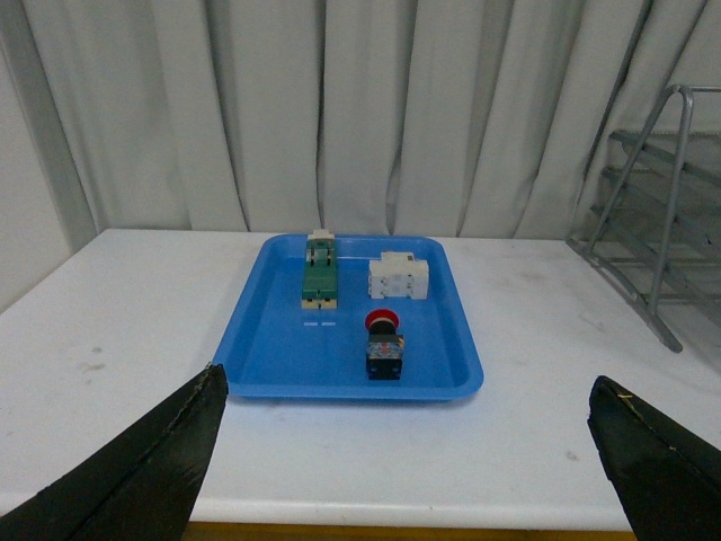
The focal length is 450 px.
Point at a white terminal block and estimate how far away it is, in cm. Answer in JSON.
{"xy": [399, 275], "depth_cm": 57.4}
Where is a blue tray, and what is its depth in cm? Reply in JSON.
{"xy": [282, 349], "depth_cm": 49.8}
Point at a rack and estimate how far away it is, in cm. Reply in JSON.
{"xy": [682, 169], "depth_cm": 46.4}
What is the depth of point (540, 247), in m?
0.727
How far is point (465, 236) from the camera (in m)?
0.747
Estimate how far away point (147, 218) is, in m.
0.726
